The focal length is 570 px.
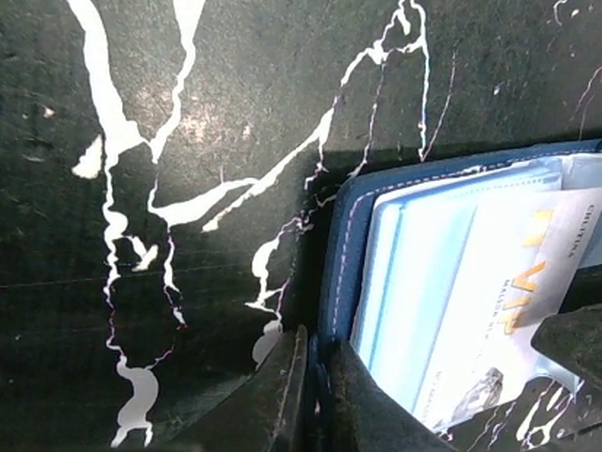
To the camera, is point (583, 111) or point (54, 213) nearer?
point (54, 213)

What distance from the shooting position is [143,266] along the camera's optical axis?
116 mm

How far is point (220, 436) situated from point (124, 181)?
51mm

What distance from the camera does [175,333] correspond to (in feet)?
0.42

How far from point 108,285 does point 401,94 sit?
7.5 centimetres

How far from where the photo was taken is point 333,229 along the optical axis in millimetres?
131

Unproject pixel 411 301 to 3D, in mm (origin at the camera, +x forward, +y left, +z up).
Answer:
(145, -29, -19)

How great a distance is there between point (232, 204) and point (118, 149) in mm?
26

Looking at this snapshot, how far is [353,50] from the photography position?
0.12 meters

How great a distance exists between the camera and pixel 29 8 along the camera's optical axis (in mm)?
88

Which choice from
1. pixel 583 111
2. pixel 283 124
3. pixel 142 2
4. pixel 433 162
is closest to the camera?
pixel 142 2

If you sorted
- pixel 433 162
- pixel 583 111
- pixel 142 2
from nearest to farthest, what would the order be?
1. pixel 142 2
2. pixel 433 162
3. pixel 583 111

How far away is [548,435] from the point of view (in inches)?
11.16

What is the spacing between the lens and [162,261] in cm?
11.8

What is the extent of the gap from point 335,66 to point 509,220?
2.62 inches

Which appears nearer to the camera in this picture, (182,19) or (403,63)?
(182,19)

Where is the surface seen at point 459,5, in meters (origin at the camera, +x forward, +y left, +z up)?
(0.128, -0.035, 0.048)

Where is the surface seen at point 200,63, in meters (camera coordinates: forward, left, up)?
(0.104, 0.018, 0.029)

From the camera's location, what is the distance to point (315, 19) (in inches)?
4.42

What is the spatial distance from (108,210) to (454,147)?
87 millimetres

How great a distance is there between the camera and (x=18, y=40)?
0.292 feet

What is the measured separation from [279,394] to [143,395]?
0.05m

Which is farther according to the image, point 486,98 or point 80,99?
point 486,98
